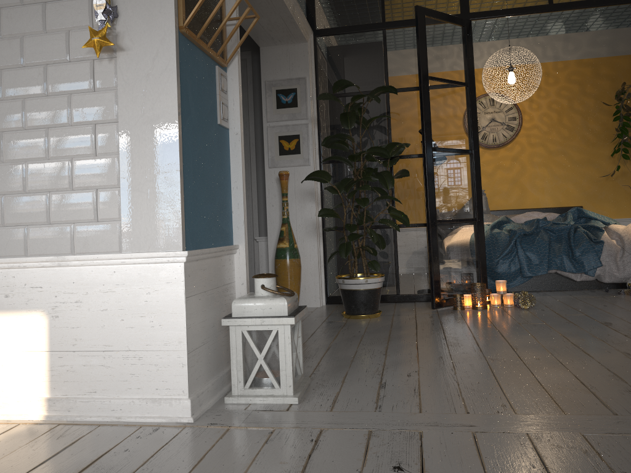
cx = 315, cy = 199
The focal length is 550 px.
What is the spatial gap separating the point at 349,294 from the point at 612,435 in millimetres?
2321

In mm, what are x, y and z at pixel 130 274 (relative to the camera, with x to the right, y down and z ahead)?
(-669, 272, 1976)

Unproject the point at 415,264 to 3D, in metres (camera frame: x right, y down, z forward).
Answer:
(0.83, 0.54, 4.53)

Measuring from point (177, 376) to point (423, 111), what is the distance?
9.37ft

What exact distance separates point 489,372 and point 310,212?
2.42 metres

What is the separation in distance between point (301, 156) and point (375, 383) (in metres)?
2.60

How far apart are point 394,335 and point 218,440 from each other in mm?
1691

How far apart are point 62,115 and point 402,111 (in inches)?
122

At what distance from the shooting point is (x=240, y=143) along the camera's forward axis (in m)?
2.51

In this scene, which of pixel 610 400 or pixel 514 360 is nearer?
pixel 610 400

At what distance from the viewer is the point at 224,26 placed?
97.8 inches

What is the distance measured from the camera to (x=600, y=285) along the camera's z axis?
474cm

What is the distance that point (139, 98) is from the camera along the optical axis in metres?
1.97

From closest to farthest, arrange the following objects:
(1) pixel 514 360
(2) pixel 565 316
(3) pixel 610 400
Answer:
1. (3) pixel 610 400
2. (1) pixel 514 360
3. (2) pixel 565 316

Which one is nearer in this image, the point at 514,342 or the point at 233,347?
the point at 233,347

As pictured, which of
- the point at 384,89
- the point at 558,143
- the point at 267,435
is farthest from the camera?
the point at 558,143

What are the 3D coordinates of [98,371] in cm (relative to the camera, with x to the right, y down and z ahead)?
(-79, 62, 198)

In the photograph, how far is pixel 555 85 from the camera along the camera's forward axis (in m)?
6.93

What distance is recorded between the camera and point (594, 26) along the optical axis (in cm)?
673

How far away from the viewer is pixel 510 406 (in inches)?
75.1

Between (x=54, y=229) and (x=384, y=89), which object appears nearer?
(x=54, y=229)

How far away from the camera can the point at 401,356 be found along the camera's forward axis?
2704 millimetres

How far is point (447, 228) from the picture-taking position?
165 inches
